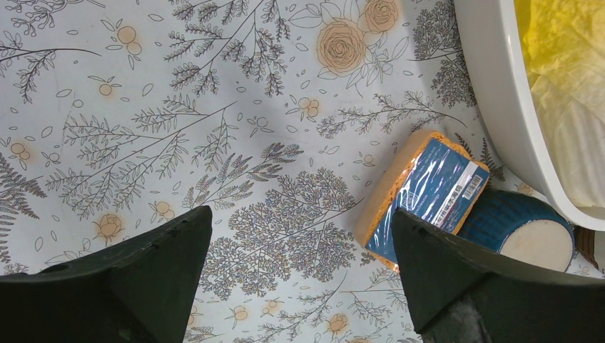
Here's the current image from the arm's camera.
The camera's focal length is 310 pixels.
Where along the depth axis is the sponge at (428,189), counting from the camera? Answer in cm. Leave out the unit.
23.7

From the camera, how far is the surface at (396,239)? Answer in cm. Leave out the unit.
14.1

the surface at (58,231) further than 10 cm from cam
Yes.

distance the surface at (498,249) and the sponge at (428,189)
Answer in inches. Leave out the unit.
2.6

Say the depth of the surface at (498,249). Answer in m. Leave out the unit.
0.226

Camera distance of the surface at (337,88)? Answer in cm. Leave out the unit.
24.6

